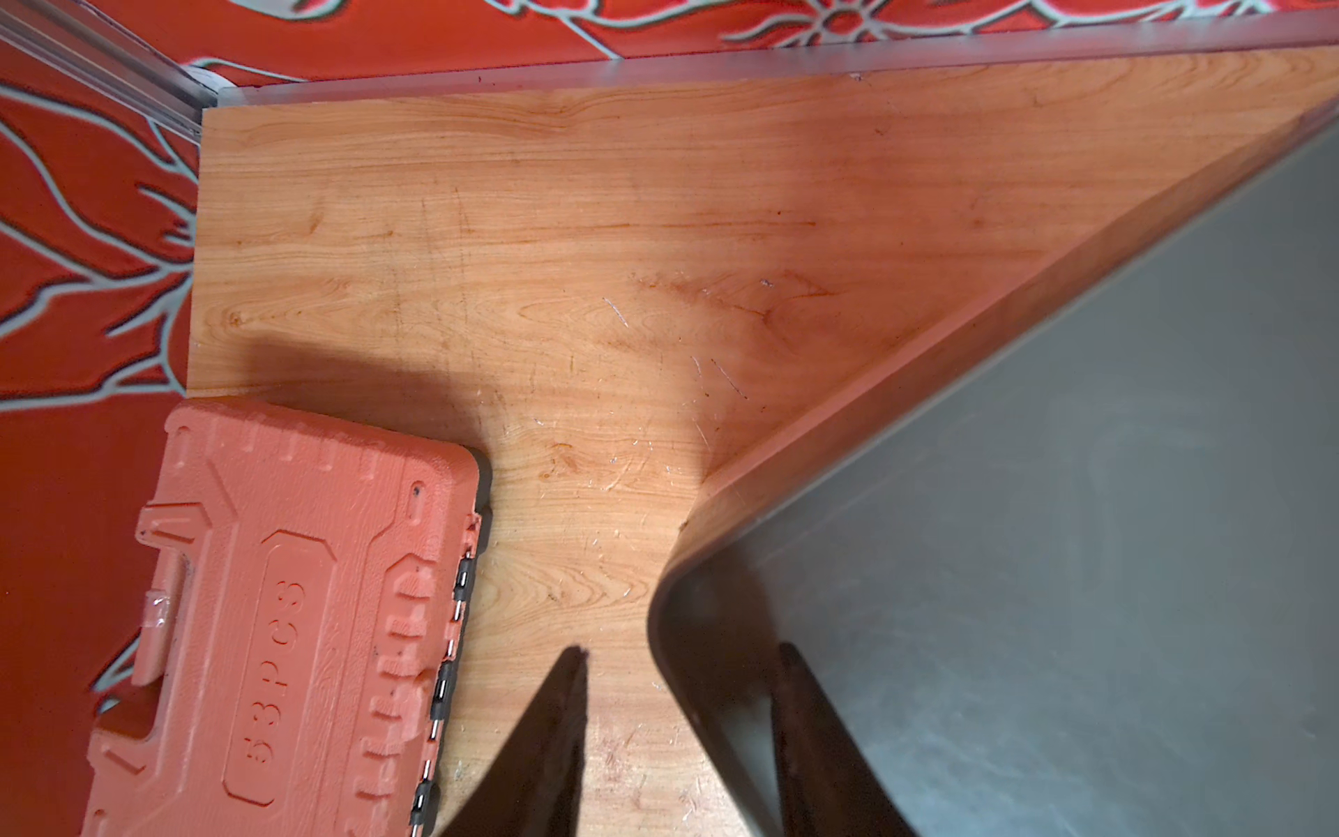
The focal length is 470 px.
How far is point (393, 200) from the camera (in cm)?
33.5
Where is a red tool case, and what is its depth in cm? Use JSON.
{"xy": [314, 524], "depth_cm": 26.9}
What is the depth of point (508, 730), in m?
0.309
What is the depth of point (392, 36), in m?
0.322
